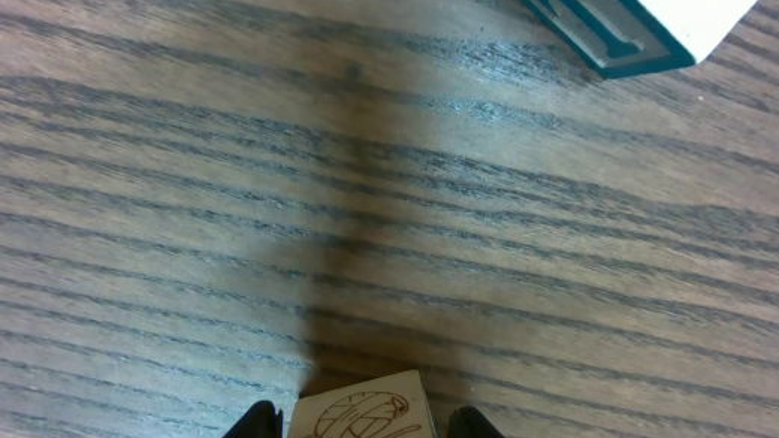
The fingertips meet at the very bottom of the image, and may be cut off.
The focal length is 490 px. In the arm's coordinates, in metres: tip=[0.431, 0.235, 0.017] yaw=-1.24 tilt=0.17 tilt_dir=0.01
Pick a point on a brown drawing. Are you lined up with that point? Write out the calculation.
Brown drawing: pixel (358, 419)
Spot straight below the gripper: (377, 430)
Offset right in the image ≈ -0.003 m
Offset up in the image ≈ 0.000 m
Image right, in the arm's axes = (cos(yaw), sin(yaw)) = (cos(-1.24), sin(-1.24)) = (0.325, -0.946)
Image up, in the arm's axes = (-sin(yaw), cos(yaw)) = (0.946, 0.325)
Move = offset right × image right + offset up × image up = -0.003 × (0.325, -0.946) + 0.000 × (0.946, 0.325) = (-0.001, 0.003) m
Target = tip + move = (0.431, 0.235) + (-0.001, 0.003) = (0.430, 0.238) m
Distance to move = √((-0.001)² + 0.003²) = 0.003 m
Lined up (within 0.02 m)? 0.003 < 0.02, so yes
